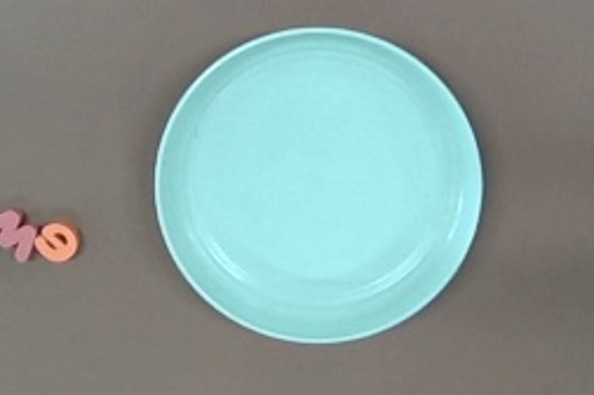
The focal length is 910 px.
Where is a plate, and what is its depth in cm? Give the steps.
Position in the image: (318, 172)
Endpoints: (156, 185), (482, 185)
Span in pixels = 482 - 156 = 326 px
Physical span ≈ 19.8 cm
Distance from the camera = focal length * physical span / span in pixels = 910 * 19.8 / 326 = 55.3 cm
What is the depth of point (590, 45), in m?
0.553
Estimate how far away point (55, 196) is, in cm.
57.9
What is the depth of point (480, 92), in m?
0.561
